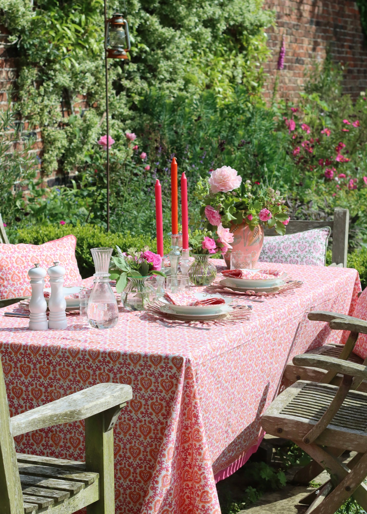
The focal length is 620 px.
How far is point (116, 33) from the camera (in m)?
4.72
